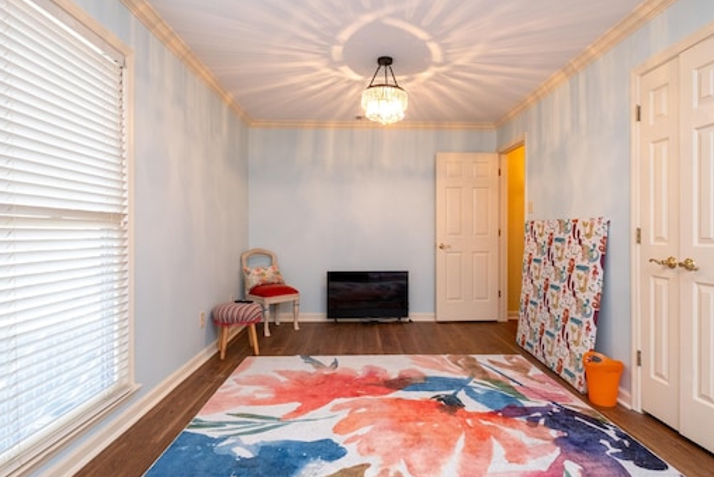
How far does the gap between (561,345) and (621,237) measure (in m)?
1.03

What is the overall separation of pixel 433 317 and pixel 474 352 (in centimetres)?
133

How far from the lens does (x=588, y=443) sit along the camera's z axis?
2094 mm

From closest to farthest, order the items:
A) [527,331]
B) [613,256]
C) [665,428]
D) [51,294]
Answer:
[51,294] < [665,428] < [613,256] < [527,331]

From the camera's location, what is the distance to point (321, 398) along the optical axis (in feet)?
9.03

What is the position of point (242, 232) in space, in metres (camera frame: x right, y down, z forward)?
(-1.40, -0.07, 4.92)

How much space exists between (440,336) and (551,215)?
173 cm

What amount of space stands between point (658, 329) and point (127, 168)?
3.35m

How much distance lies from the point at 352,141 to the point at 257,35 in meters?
2.33

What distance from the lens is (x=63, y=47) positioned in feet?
6.33

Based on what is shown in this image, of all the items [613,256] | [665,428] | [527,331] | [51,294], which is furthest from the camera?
[527,331]

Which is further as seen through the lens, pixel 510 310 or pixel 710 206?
pixel 510 310

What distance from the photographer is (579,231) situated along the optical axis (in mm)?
3065

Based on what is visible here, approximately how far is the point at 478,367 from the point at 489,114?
9.66ft

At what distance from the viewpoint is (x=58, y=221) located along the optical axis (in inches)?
76.4

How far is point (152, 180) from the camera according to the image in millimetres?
2704

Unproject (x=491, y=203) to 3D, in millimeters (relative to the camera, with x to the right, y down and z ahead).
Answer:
(1722, -452, 4937)

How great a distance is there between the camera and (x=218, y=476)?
1.91 metres

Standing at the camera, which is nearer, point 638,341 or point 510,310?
point 638,341

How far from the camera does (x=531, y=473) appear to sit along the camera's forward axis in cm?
185

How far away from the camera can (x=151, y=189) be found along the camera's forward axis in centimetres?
268

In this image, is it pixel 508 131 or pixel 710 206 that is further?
pixel 508 131

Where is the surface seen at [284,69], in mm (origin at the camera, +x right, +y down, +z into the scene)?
(-623, -1472, 3430)
